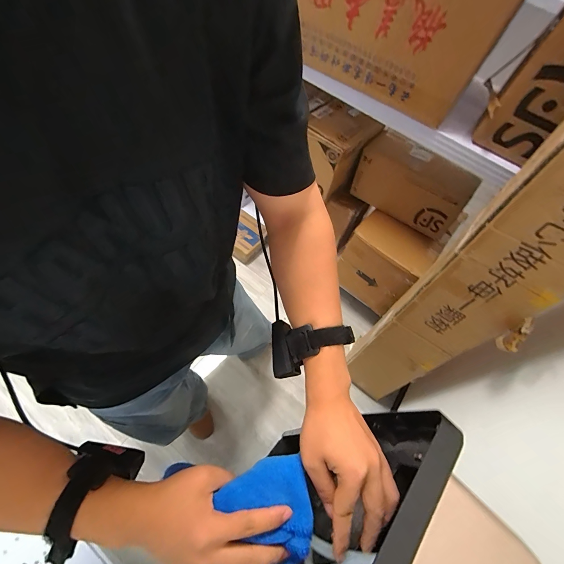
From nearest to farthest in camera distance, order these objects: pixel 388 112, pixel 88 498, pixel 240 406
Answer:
pixel 88 498 < pixel 388 112 < pixel 240 406

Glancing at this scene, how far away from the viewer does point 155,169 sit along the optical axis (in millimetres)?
207

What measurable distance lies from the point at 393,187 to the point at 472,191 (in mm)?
254

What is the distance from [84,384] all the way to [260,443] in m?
0.902

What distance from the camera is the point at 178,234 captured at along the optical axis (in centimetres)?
25.3

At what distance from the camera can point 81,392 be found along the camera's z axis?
1.338 feet

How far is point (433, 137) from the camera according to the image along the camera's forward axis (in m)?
0.747

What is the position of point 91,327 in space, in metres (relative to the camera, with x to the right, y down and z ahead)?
(-0.165, 0.040, 0.253)

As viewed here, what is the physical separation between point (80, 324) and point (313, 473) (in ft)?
0.836

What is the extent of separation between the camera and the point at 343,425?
0.296m

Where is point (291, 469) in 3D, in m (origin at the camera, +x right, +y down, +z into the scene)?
(0.010, 0.201, 0.312)

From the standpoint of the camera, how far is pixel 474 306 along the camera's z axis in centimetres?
66.6

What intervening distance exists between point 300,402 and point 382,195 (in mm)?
914

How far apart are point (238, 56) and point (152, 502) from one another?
0.390 m

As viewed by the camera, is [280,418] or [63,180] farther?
[280,418]

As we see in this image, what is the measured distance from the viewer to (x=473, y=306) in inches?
26.28

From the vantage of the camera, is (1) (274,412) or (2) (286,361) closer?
(2) (286,361)

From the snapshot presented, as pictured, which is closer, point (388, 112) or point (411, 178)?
point (388, 112)

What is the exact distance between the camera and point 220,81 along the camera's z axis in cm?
20.6

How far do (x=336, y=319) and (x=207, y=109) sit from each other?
0.240 meters

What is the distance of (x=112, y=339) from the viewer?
28.9 centimetres

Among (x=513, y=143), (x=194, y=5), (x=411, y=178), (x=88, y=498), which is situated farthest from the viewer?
(x=411, y=178)

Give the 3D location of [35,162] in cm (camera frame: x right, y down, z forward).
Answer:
(-14.1, -6.9, 16.7)
